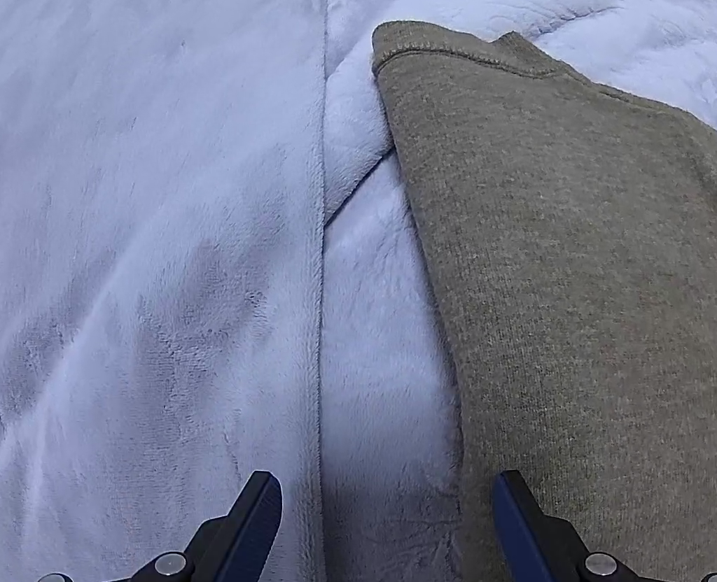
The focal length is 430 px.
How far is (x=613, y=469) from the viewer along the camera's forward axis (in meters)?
0.113

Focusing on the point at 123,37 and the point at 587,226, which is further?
the point at 123,37

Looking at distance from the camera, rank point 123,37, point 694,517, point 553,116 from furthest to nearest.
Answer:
1. point 123,37
2. point 553,116
3. point 694,517

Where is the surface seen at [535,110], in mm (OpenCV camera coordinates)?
(77, -84, 172)

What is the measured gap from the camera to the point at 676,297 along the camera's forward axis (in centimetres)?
13.7

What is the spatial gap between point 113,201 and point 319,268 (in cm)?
11.0

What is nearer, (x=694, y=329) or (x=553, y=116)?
(x=694, y=329)

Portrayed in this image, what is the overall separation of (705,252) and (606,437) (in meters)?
0.103

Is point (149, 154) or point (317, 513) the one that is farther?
point (149, 154)

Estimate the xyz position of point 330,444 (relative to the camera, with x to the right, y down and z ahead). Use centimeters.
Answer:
(-1.1, 5.8, 15.7)

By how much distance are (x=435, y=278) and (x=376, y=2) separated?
19.9 cm

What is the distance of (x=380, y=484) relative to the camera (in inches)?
5.96

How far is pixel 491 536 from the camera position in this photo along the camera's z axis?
115 millimetres

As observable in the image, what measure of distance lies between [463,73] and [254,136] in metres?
0.099

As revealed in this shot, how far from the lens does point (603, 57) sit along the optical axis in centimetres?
21.8

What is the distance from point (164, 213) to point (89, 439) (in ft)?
0.338

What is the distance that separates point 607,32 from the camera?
22.4 centimetres

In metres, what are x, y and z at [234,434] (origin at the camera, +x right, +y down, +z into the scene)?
(-0.047, 0.053, 0.153)

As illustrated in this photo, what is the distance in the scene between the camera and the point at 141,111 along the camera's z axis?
201 millimetres

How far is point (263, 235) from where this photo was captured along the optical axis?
0.571 ft

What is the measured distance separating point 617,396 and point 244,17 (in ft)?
0.941

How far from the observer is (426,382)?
16.2 cm

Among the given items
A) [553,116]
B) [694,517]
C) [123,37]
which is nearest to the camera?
[694,517]
